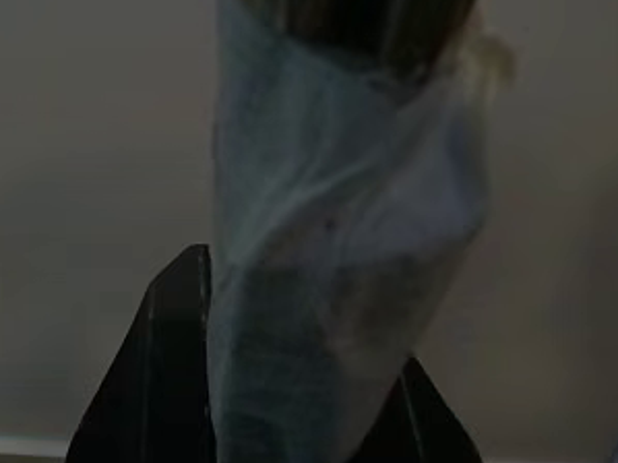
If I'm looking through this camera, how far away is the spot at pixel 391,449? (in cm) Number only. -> 7.0
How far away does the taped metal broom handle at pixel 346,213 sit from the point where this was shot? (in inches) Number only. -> 2.1
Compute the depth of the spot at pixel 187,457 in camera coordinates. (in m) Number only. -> 0.065
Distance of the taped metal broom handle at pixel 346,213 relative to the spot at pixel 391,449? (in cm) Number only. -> 2.5
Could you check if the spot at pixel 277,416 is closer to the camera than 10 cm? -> yes
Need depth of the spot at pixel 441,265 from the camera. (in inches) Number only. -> 2.2
